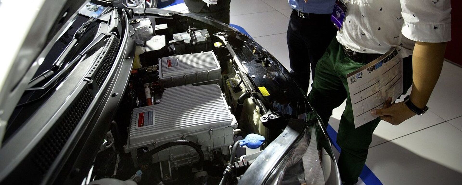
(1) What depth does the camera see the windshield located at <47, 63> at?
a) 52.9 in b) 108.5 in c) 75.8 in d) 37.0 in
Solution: c
